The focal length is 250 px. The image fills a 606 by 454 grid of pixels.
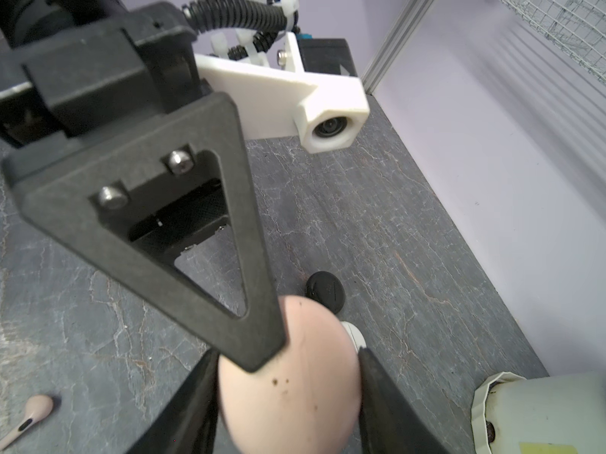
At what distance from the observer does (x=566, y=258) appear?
43.3 centimetres

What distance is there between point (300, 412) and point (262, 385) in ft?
0.04

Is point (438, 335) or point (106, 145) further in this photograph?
point (438, 335)

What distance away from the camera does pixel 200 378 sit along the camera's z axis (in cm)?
7.6

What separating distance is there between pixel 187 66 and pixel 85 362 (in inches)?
9.31

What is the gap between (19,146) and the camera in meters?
0.06

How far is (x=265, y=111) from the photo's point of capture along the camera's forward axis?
0.328ft

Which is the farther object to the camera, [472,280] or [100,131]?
[472,280]

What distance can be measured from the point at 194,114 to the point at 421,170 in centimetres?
60.4

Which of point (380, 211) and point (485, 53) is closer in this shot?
point (380, 211)

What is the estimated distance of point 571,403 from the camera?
27.0cm

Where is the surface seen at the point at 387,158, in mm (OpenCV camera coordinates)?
(178, -138, 557)

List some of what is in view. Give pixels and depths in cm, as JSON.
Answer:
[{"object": "pale pink charging case", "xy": [292, 393], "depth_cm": 7.5}]

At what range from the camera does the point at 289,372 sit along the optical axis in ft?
0.25

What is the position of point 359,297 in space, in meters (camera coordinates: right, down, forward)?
(0.073, 0.087, 0.345)

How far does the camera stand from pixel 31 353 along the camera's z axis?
0.600ft

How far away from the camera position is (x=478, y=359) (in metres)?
0.38

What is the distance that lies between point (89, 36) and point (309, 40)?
0.255 feet
